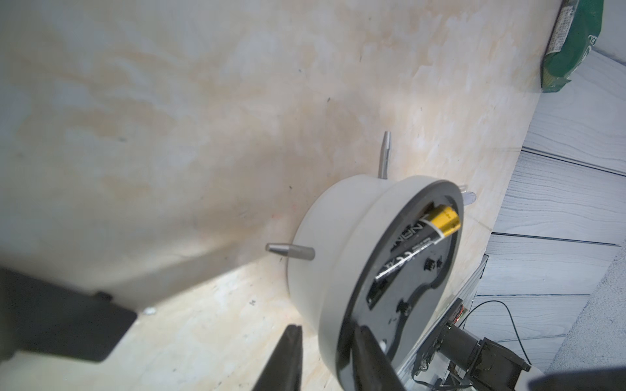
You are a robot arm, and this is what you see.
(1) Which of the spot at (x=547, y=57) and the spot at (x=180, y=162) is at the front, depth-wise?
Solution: the spot at (x=180, y=162)
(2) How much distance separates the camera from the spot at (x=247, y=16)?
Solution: 7.5 centimeters
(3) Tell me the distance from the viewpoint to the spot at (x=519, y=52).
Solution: 27.6 centimeters
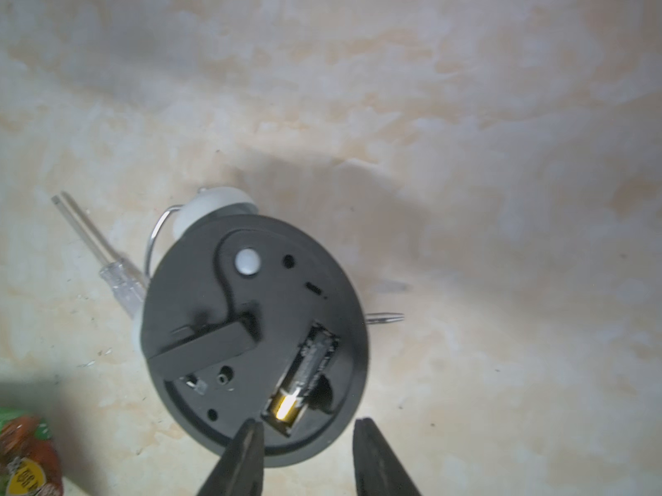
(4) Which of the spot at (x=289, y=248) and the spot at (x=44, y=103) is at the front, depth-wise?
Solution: the spot at (x=289, y=248)
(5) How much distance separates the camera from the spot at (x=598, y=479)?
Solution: 15.8 centimeters
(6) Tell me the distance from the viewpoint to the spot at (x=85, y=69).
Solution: 19.3 centimeters
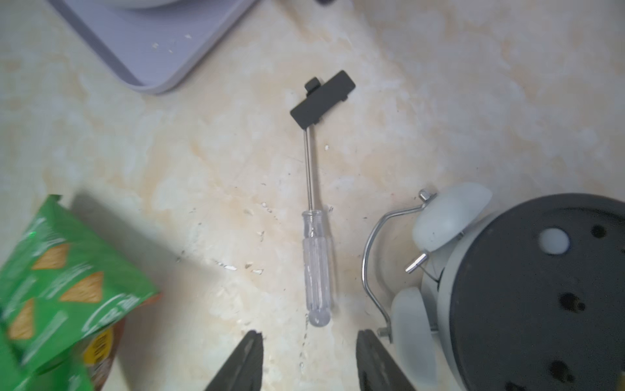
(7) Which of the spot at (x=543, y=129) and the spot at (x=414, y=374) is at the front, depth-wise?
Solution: the spot at (x=414, y=374)
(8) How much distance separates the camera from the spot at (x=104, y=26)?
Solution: 18.4 centimeters
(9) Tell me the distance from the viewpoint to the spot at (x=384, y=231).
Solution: 15.9 centimeters
